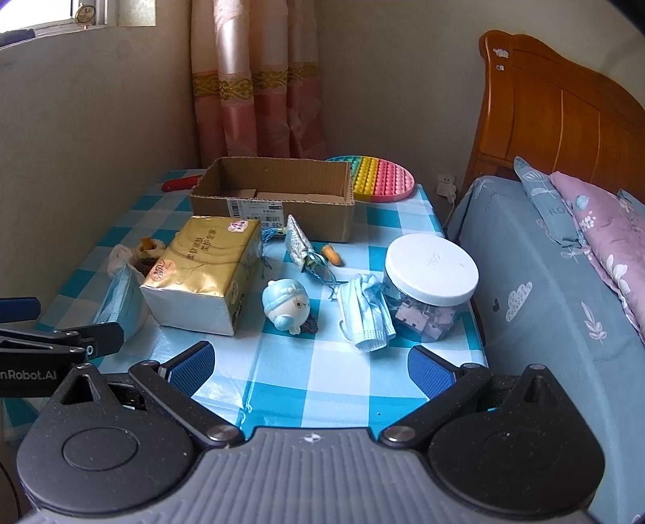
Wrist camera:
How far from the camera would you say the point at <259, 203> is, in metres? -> Roughly 0.381 metres.
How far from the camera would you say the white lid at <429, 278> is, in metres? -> Roughly 0.268 metres.
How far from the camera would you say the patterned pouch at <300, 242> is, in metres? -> Roughly 0.352 metres.
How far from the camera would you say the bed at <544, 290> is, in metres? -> Roughly 0.557 metres.
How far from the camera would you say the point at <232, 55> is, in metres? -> Roughly 0.486 metres.
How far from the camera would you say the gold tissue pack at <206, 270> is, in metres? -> Roughly 0.281 metres.
